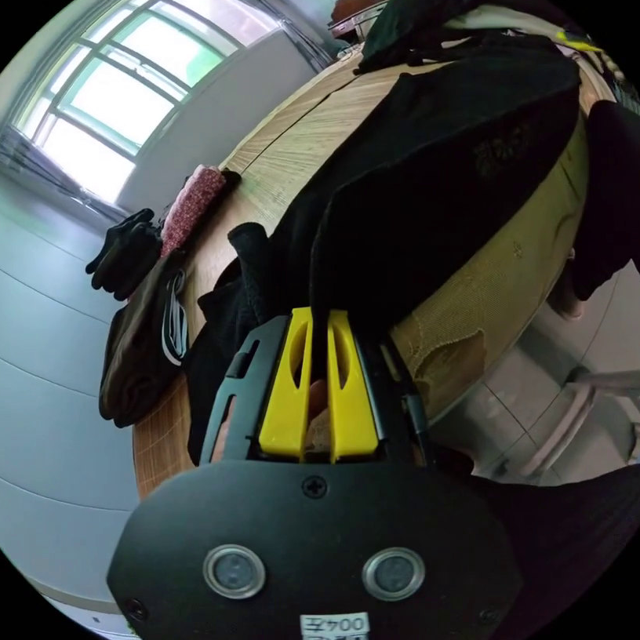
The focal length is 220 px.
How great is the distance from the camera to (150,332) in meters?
0.347

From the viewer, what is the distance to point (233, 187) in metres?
0.639

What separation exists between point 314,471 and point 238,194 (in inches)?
27.92

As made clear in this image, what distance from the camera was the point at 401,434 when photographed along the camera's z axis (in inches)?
2.54

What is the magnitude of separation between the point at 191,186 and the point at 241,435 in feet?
2.601

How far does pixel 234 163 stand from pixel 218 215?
20.66 inches

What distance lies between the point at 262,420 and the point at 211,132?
2517 millimetres

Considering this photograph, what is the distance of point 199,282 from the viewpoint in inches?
18.94

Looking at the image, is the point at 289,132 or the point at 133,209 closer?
the point at 289,132

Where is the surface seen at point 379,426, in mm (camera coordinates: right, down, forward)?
(20, 35, 67)

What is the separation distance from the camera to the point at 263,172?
1.732 ft

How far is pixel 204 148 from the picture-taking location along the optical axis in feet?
5.107

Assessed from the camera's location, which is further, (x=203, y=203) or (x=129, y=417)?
(x=203, y=203)

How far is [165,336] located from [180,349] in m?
0.038

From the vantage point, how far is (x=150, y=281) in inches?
17.47

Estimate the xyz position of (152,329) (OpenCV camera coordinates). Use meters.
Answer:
(-0.324, 0.019, 0.355)

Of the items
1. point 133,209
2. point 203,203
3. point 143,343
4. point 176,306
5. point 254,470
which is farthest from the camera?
point 133,209

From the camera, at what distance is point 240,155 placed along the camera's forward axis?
0.889 m

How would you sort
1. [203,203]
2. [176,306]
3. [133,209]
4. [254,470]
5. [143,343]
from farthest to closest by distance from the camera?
[133,209], [203,203], [176,306], [143,343], [254,470]

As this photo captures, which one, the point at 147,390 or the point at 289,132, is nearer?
the point at 147,390

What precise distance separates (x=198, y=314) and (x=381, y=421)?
44.1 centimetres

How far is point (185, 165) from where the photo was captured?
61.82 inches

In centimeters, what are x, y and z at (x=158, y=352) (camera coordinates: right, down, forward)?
(-30.2, 6.2, 34.5)
